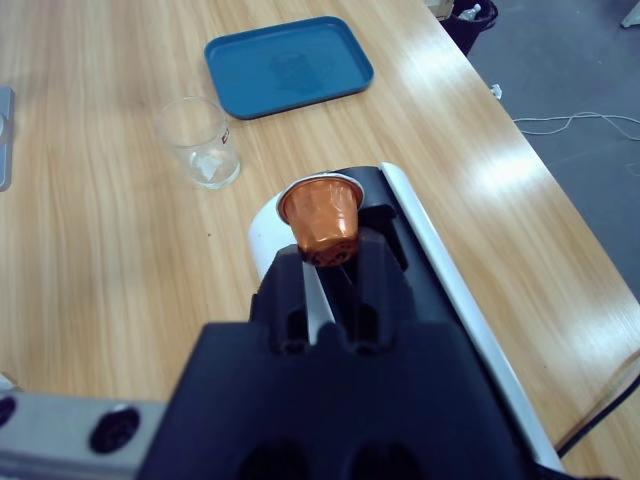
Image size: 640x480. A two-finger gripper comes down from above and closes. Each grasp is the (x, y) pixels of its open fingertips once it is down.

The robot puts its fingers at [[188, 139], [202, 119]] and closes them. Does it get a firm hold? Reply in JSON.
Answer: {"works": false, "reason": "misses"}

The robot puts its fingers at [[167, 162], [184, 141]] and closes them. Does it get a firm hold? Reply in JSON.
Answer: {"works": true}

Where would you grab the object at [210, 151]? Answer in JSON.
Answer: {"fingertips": [[173, 169], [187, 144]]}

